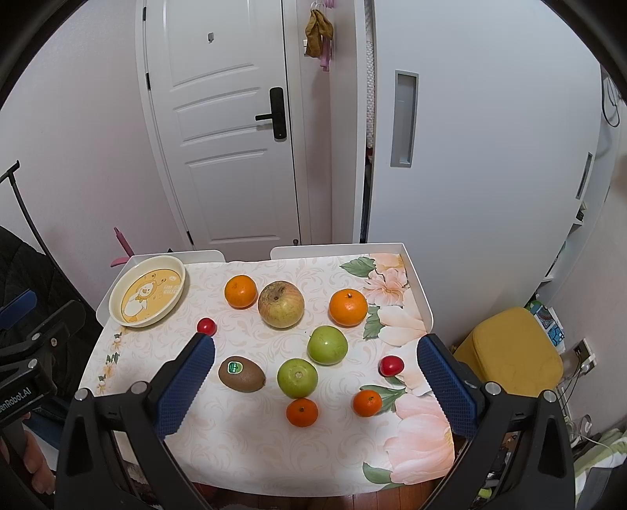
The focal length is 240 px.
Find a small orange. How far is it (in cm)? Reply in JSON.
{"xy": [240, 291], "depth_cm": 38.7}
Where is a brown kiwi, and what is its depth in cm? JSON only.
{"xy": [238, 372], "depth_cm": 28.2}
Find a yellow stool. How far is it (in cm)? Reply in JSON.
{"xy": [508, 349], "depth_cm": 59.4}
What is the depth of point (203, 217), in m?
1.378
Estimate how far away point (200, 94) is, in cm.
87.8
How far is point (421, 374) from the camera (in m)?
0.297
